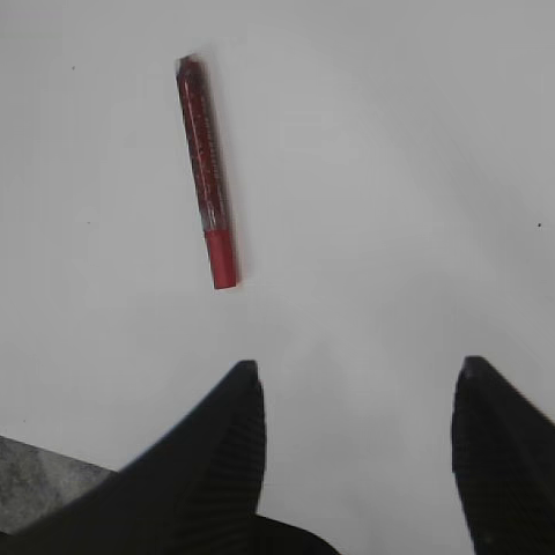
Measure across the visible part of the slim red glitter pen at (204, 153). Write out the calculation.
True span ≈ 12.7 cm
Opposite edges: (188, 57), (226, 286)
Apparent span = √((226 − 188)² + (286 − 57)²) = 232 px
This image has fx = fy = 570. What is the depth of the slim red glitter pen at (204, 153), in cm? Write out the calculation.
Depth = focal length × true span / apparent span = 570 × 12.7 / 232 = 31.2 cm
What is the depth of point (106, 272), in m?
0.343
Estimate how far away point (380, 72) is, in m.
0.302
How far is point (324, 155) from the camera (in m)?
0.311
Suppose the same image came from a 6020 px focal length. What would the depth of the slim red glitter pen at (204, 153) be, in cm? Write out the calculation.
Depth = focal length × true span / apparent span = 6020 × 12.7 / 232 = 329.5 cm
